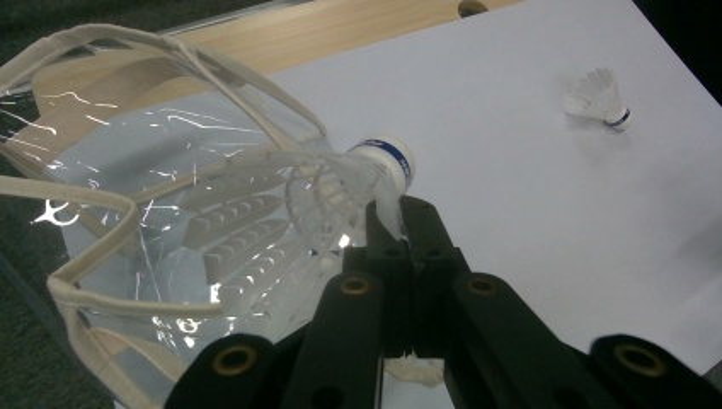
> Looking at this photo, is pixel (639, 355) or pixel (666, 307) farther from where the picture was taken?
Pixel (666, 307) is deeper.
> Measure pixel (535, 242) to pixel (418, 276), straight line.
That's roughly 37.4 centimetres.
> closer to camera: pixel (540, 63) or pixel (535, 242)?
Pixel (535, 242) is nearer the lens.
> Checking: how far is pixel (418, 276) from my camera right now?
7.9 centimetres from the camera.
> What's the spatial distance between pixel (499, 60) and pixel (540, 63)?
Approximately 6.0 centimetres.
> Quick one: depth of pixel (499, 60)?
The camera is 48.5 centimetres from pixel (499, 60).
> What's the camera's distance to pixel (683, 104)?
I'd estimate 51.2 centimetres.
